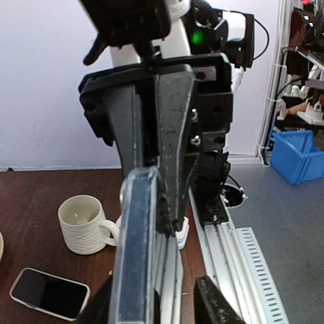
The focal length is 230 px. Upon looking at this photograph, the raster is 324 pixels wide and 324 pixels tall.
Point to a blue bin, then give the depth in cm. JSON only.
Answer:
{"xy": [303, 157], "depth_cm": 56.5}

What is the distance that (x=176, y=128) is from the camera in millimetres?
109

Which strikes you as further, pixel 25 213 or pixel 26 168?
pixel 26 168

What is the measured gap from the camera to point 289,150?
60.9cm

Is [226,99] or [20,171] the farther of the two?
[20,171]

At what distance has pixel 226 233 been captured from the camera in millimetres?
475

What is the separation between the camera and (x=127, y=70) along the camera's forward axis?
137mm

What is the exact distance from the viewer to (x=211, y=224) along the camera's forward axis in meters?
0.501

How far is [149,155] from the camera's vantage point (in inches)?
4.51

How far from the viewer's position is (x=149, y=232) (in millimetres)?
68

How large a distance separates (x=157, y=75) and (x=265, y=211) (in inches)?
20.49

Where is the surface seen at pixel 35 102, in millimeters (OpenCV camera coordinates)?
(-401, -193, 631)

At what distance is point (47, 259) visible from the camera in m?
0.401

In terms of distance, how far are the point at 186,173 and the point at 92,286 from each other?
0.343 meters

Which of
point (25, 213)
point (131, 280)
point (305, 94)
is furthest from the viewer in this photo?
point (305, 94)

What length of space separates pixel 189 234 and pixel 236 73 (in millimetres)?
351

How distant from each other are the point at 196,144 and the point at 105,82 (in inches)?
2.75

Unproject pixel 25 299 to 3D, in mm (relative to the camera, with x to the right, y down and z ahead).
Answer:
(-245, 245, 306)
